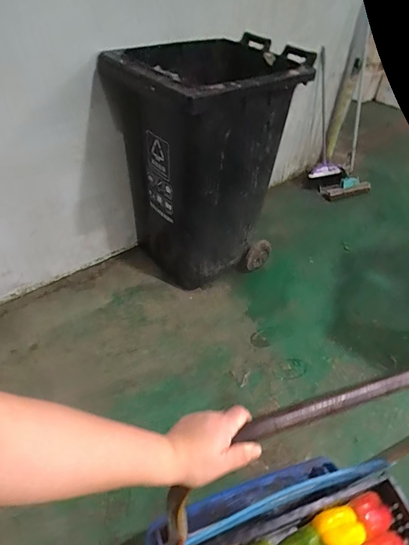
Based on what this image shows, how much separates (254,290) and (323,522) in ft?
4.020

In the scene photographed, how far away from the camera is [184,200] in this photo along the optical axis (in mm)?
1681

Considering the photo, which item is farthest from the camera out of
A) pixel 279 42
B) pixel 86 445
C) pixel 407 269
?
pixel 407 269

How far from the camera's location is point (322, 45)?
7.251 feet

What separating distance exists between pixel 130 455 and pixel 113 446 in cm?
2.2

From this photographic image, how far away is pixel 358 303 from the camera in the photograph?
1.962 m

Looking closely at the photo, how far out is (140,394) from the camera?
1539 millimetres

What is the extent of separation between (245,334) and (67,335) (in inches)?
32.42

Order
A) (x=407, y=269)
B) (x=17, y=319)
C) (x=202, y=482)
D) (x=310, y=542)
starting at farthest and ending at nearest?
(x=407, y=269)
(x=17, y=319)
(x=310, y=542)
(x=202, y=482)

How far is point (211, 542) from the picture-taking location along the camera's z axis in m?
0.768

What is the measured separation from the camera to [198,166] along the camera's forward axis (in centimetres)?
145.9

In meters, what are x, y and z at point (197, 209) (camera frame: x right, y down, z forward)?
(-0.034, -0.289, 1.686)

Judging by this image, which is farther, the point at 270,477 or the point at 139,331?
the point at 139,331

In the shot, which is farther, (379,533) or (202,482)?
(379,533)

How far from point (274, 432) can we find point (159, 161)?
54.30 inches

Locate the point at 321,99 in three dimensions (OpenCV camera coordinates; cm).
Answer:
(82.7, -122.1, 257.4)

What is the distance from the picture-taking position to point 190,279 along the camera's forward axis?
1.968 meters

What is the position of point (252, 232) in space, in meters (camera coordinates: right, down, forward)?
(0.252, -0.211, 1.921)

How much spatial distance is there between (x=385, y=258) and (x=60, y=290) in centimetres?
191.0

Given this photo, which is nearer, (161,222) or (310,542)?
(310,542)

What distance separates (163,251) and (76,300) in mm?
531

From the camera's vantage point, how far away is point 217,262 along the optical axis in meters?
1.928

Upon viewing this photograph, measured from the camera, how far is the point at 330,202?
273.2cm
